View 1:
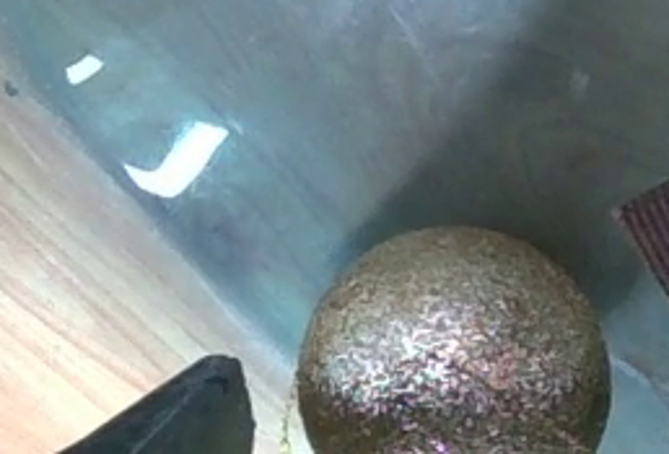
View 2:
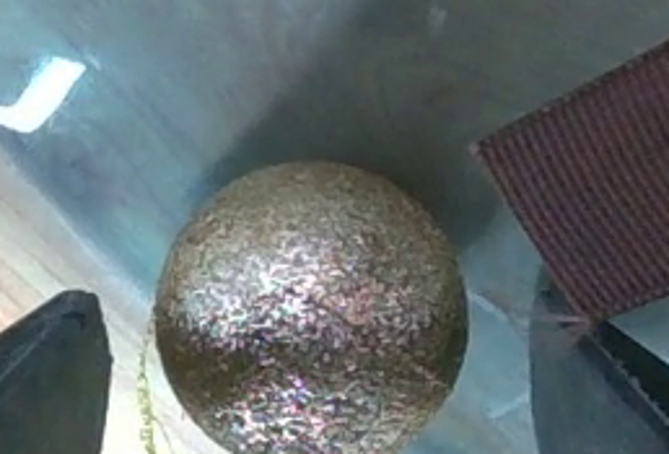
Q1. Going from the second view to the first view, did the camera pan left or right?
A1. Left.

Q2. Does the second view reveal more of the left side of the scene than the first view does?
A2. No.

